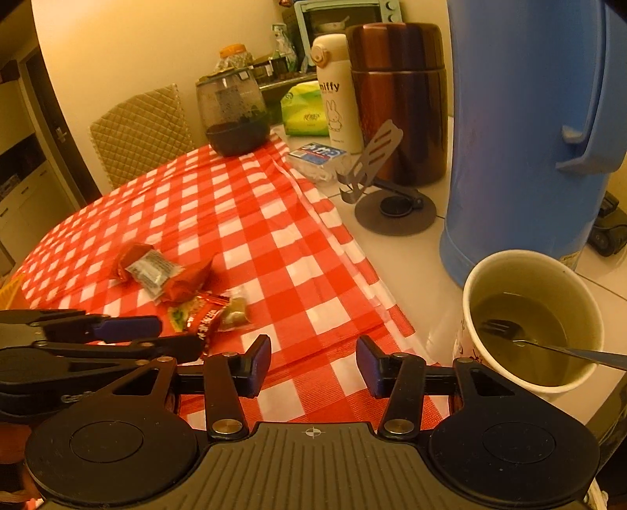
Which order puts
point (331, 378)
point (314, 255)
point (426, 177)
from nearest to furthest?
point (331, 378) < point (314, 255) < point (426, 177)

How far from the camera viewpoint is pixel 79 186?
2440 millimetres

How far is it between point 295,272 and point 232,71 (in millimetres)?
400

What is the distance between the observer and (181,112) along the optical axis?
987mm

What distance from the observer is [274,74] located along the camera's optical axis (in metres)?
0.949

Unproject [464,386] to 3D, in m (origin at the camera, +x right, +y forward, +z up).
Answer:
(0.042, 0.069, -0.032)

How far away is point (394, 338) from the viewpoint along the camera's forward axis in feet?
0.640

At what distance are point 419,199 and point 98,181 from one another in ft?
5.243

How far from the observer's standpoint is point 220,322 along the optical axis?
22.6 cm

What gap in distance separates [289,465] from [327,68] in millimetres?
426

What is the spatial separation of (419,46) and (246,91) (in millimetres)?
327

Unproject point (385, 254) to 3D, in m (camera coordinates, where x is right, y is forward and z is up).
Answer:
(0.067, 0.261, 0.015)

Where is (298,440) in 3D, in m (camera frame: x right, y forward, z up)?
(-0.003, 0.053, -0.035)

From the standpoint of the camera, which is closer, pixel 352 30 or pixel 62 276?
pixel 352 30

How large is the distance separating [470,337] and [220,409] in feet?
0.358

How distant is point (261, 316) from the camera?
0.774ft

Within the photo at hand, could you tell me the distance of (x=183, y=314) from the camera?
23.8cm

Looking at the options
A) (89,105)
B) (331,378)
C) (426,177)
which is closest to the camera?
(331,378)

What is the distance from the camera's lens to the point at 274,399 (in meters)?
0.182

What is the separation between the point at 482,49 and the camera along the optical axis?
103mm

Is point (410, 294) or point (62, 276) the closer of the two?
point (410, 294)

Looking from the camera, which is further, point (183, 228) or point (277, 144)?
point (277, 144)

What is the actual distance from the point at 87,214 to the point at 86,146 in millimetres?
958
